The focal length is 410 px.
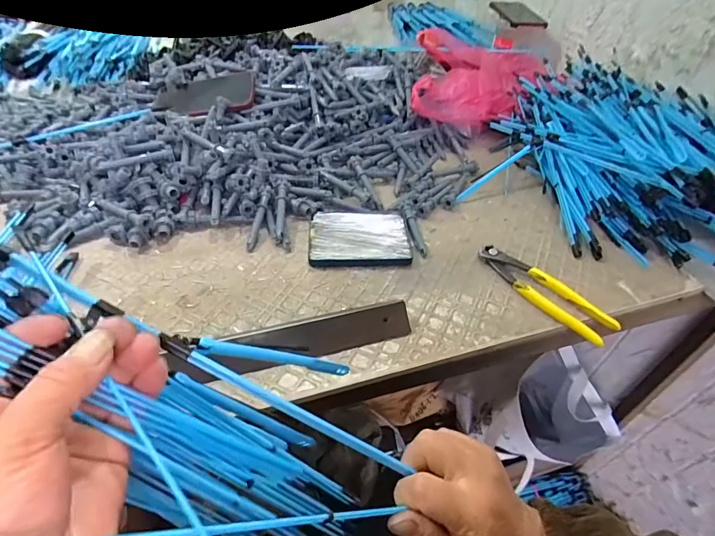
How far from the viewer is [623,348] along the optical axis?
0.866 meters

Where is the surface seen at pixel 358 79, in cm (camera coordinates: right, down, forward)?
(0.2, -34.4, 75.1)

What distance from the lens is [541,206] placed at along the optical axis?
61.5 centimetres

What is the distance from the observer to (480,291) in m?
0.478

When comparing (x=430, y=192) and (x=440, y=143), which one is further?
(x=440, y=143)

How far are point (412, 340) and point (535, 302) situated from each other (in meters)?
0.152

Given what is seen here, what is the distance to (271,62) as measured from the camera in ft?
2.356

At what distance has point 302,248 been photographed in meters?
0.521

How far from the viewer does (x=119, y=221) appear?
1.705 ft

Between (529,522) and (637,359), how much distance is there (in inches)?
28.59

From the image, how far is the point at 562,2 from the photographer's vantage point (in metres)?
0.932

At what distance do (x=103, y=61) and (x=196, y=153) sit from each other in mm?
492

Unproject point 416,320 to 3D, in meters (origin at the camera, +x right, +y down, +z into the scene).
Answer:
(0.063, 0.057, 0.443)

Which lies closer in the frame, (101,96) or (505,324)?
(505,324)

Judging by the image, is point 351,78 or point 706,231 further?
point 351,78

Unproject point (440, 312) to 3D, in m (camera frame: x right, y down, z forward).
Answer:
(0.092, 0.049, 0.453)

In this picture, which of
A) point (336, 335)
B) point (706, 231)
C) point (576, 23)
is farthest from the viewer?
point (576, 23)

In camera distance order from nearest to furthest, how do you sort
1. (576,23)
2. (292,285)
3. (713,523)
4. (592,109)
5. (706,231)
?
(292,285), (706,231), (592,109), (713,523), (576,23)

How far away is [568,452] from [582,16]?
0.976 metres

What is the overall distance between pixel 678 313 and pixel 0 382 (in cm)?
66.5

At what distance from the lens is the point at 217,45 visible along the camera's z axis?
2.567ft

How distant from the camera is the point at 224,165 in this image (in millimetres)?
566

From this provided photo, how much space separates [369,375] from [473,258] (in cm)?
21.6
